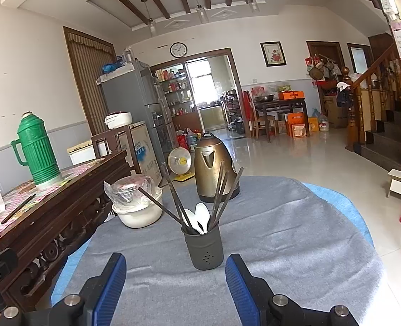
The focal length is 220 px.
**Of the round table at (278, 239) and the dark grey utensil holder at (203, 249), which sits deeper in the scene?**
round table

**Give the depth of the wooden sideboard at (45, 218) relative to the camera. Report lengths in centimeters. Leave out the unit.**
51.6

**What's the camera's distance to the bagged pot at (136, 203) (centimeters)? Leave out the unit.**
64.3

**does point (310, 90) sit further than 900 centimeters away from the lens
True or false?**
false

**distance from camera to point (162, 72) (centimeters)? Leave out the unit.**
453.2

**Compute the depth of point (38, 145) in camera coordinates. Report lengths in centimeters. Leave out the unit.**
68.2

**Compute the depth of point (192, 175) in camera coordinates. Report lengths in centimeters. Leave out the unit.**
297.5

